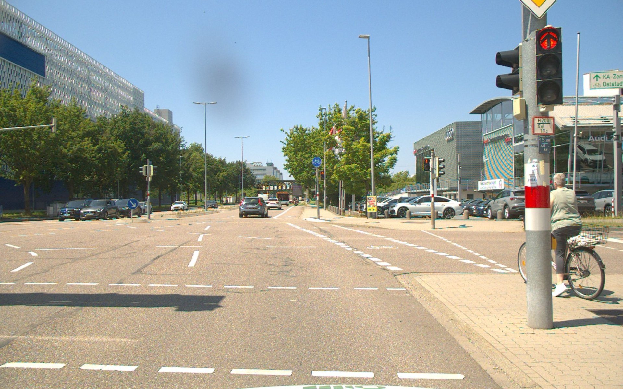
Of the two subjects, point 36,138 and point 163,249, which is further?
point 36,138

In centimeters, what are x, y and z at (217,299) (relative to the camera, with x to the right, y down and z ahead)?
(-141, 146, 745)

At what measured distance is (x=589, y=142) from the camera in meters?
42.9

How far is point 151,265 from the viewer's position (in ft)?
35.7

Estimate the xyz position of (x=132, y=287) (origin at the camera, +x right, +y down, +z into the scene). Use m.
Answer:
(-2.92, 1.46, 8.31)

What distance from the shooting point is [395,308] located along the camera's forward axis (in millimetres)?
6991

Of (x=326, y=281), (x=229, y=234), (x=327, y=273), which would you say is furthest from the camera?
(x=229, y=234)

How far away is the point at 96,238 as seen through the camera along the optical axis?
59.5 feet

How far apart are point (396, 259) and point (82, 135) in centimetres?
5870

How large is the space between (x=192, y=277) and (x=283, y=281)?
1.72 m

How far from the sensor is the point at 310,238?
17.5 m

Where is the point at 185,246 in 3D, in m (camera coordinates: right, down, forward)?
(-3.70, 1.49, 14.81)

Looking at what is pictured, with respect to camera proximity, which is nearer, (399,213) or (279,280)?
(279,280)

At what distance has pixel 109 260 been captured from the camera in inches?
458

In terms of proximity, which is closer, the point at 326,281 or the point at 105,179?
the point at 326,281

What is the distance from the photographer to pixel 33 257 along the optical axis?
12471mm

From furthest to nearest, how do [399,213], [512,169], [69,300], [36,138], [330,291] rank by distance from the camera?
1. [512,169]
2. [36,138]
3. [399,213]
4. [330,291]
5. [69,300]

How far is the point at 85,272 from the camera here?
9.96 metres

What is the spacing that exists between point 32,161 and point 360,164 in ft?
122

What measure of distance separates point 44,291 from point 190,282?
2.18 metres

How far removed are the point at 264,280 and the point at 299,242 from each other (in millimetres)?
7029

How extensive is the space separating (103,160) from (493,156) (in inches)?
1860

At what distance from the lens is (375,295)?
7828mm
